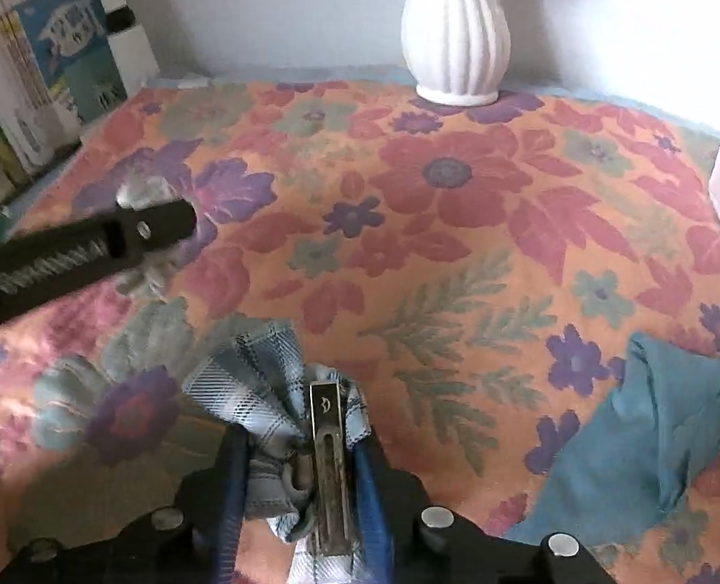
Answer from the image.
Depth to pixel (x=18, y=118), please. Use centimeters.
about 33.4 cm
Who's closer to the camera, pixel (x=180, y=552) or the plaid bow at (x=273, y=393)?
pixel (x=180, y=552)
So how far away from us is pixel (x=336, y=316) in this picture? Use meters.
about 0.176 m
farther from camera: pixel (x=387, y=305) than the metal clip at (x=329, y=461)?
yep
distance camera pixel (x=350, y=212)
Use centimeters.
about 22.7 cm
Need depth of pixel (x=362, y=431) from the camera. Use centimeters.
about 11.4 cm
